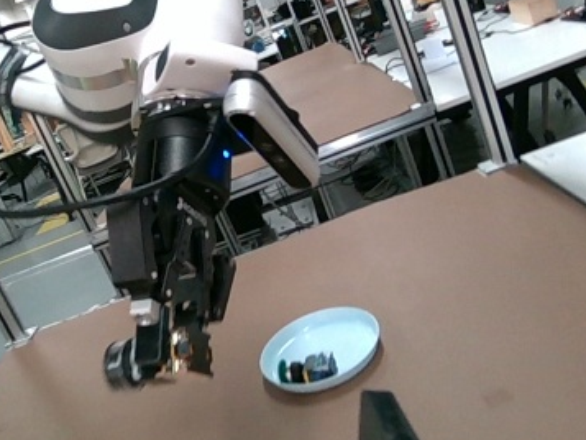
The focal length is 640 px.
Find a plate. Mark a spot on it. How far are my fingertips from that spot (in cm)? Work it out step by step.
Where the fingertips would meet: at (178, 403), depth ≈ 16.4 cm
Plate: at (345, 332), depth ≈ 95.3 cm
Ahead = object depth - fingertip depth = 95.3 - 16.4 = 78.9 cm
Right of the fingertips ≈ 19.8 cm
Down from the fingertips ≈ 18.1 cm
Distance = √(ahead² + right² + down²) = √(78.9² + 19.8² + 18.1²) = 83.3 cm
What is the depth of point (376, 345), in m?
0.883
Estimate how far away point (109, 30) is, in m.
0.477
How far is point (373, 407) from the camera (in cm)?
13.6
